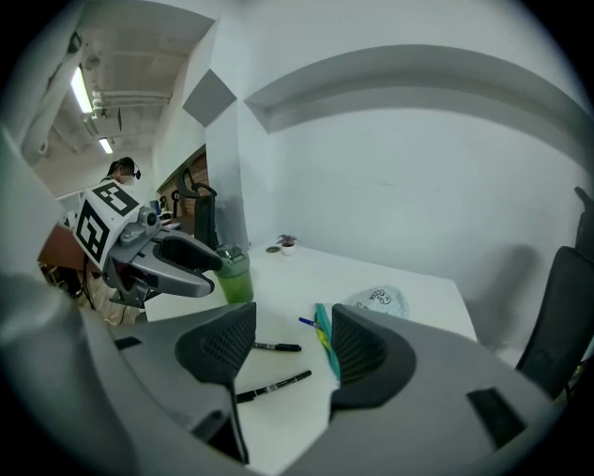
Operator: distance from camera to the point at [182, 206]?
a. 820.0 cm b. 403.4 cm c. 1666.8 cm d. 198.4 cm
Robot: d
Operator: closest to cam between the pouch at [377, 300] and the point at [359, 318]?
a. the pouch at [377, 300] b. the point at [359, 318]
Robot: b
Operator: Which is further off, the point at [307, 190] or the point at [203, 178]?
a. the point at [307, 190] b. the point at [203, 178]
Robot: b
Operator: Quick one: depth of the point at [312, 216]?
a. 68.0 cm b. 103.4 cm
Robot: a
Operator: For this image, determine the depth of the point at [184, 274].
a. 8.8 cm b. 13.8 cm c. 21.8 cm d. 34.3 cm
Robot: b
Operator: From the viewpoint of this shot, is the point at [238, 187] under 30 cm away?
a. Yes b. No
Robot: b
